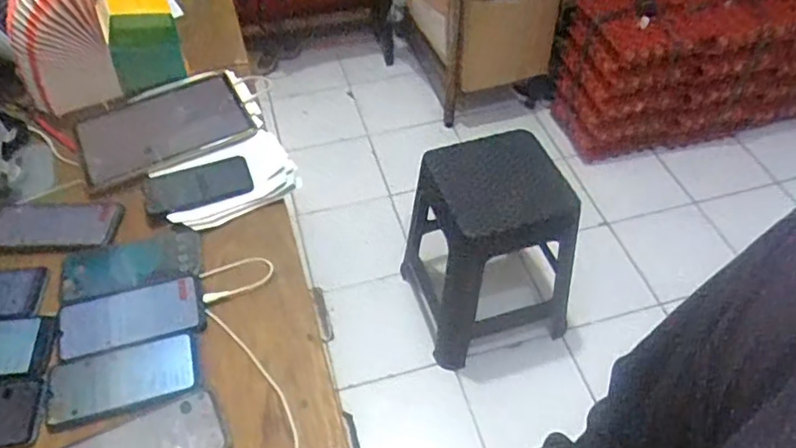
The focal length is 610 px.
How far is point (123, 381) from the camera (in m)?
0.668
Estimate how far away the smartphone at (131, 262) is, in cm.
77.8
